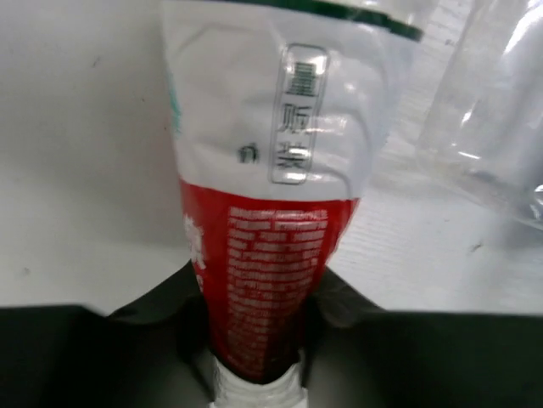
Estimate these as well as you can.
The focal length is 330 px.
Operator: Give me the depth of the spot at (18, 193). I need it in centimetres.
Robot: Depth: 13.3 centimetres.
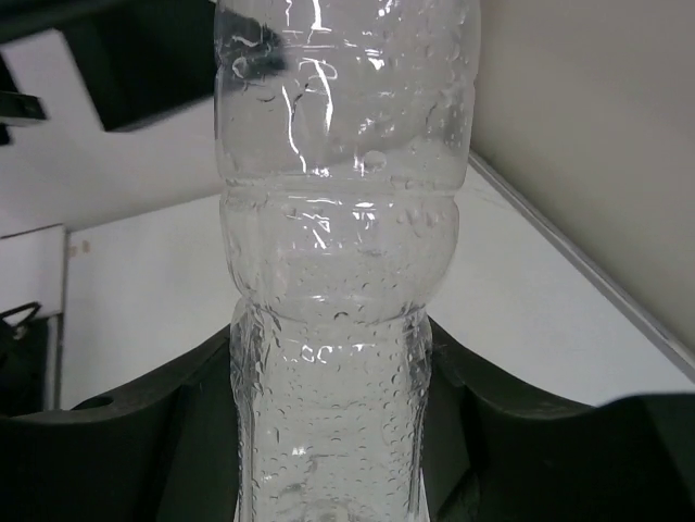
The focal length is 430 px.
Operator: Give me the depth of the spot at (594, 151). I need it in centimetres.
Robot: Depth: 60.3 centimetres.
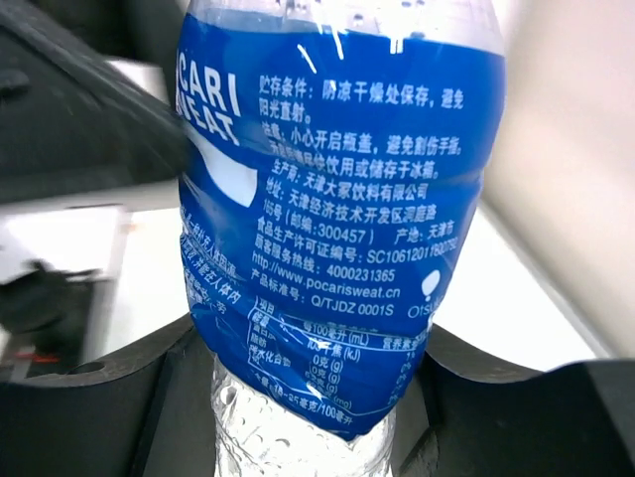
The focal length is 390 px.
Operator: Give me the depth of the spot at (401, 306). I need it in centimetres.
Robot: Depth: 7.1 centimetres.
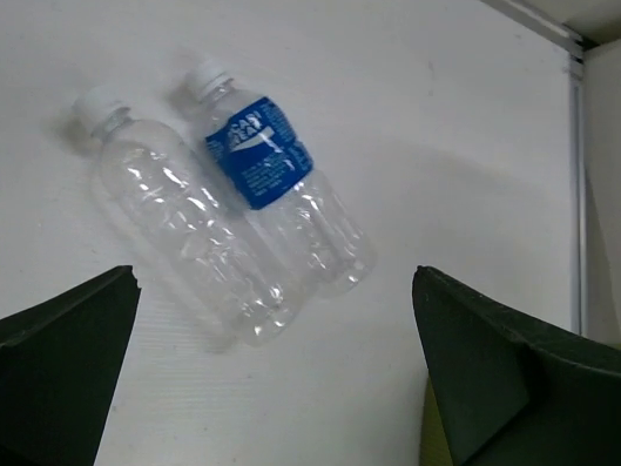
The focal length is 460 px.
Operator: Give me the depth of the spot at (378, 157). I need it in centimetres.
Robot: Depth: 46.3 centimetres.
